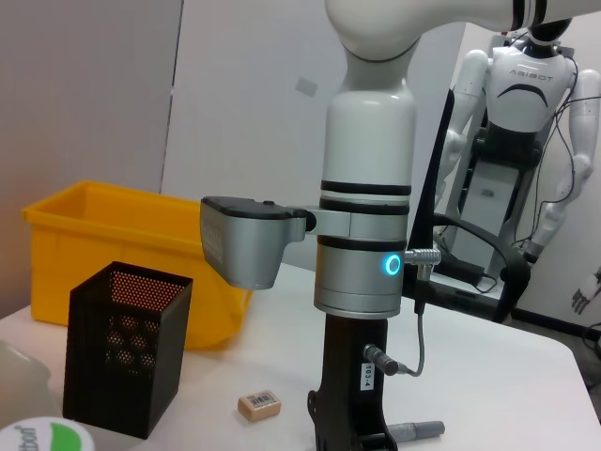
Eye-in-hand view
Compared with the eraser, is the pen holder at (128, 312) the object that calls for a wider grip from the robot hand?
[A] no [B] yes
B
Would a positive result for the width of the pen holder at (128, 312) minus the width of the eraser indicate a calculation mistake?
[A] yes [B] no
B
